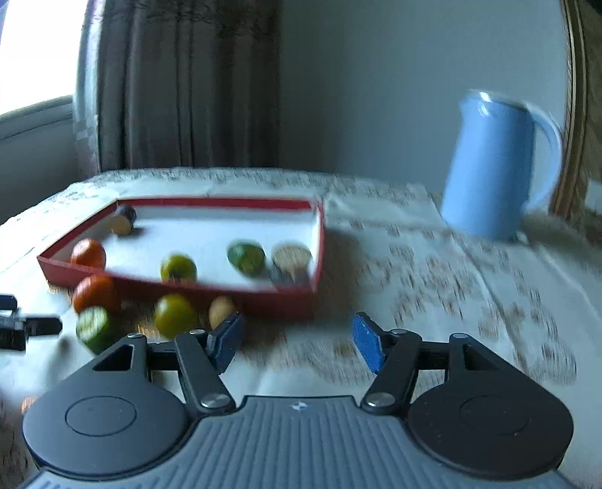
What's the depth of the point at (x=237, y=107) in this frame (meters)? 1.111 m
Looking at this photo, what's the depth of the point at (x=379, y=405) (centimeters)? 5.4 cm
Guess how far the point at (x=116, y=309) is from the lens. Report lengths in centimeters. 19.8 cm
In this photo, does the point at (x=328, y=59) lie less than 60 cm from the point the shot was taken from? No
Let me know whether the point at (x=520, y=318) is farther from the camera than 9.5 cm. Yes
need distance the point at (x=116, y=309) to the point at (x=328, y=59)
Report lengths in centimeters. 121.6 cm
